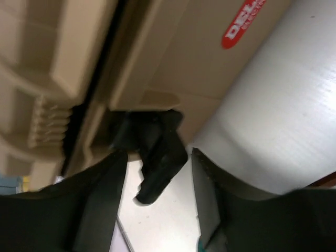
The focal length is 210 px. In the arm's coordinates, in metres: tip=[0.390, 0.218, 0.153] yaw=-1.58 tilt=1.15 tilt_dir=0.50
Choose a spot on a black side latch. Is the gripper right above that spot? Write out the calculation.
Black side latch: at (160, 157)
Where the gripper would land: (162, 151)
Gap right in the image ≈ -0.001 m
Gap up in the image ≈ -0.004 m
Image right, in the arm's axes = (cos(yaw), sin(yaw)) = (cos(-1.58), sin(-1.58)) = (-0.009, -1.000)
Image up, in the arm's axes = (-sin(yaw), cos(yaw)) = (1.000, -0.009)
Move = gap right × image right + gap up × image up = -0.001 × (-0.009, -1.000) + (-0.004) × (1.000, -0.009) = (-0.004, 0.001) m
Target = tip + move = (0.390, 0.218) + (-0.004, 0.001) = (0.386, 0.219) m
Distance to move = √((-0.004)² + 0.001²) = 0.004 m
Lined up (within 0.02 m)? 0.004 < 0.02, so yes
